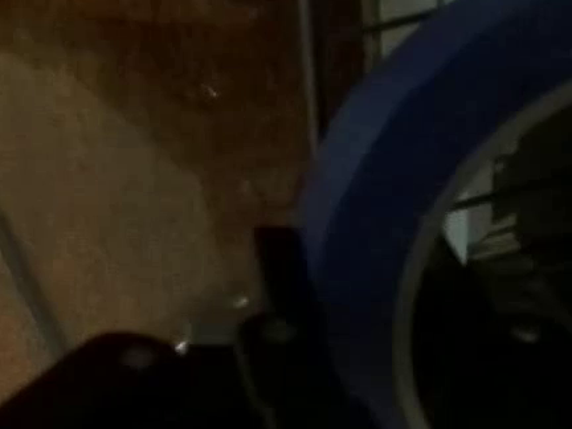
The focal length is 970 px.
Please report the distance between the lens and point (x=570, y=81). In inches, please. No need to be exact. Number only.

5

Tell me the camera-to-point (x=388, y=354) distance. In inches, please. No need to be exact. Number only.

6

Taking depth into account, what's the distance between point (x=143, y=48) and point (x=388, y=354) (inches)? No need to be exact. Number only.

5

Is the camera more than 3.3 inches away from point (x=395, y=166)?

yes

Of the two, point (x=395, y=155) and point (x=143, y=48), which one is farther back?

point (x=143, y=48)

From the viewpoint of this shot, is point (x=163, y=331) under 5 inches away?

no

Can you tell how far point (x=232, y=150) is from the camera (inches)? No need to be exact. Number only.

10

